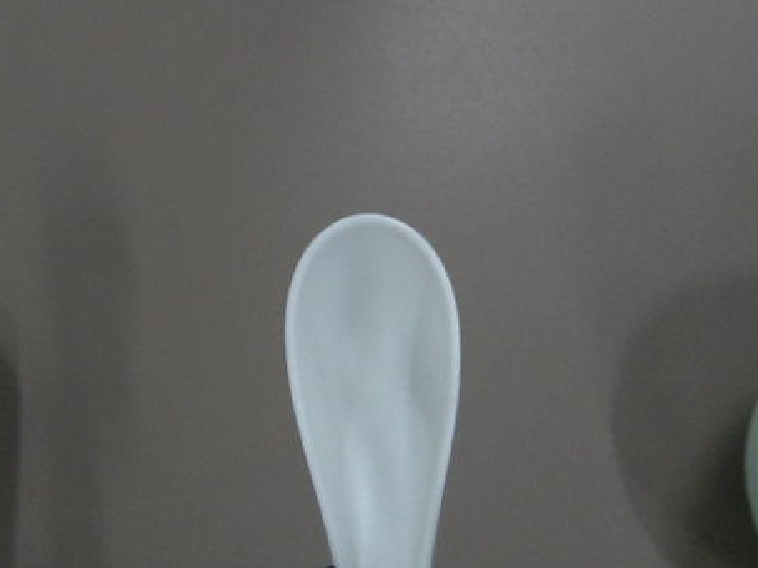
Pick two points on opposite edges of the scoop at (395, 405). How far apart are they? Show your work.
True span ≈ 3.9 cm
Edge pixels: (294, 405), (455, 405)
Span in pixels = 455 - 294 = 161 px
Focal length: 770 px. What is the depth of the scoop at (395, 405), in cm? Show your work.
Depth = focal length × true span / span in pixels = 770 × 3.9 / 161 = 18.7 cm
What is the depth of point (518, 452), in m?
0.300
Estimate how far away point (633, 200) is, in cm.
34.5
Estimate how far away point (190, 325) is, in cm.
30.4
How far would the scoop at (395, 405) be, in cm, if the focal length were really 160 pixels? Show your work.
Depth = focal length × true span / span in pixels = 160 × 3.9 / 161 = 3.9 cm
